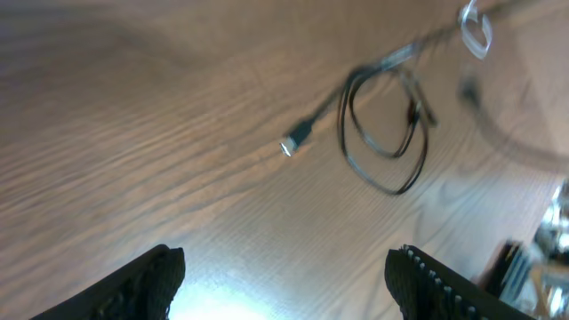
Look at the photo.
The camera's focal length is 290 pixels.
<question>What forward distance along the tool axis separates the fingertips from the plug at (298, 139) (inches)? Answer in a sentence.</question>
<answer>The remaining forward travel before the fingers are even with the plug at (298, 139) is 9.5 inches.</answer>
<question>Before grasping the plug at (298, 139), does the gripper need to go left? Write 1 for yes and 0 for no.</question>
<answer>0</answer>
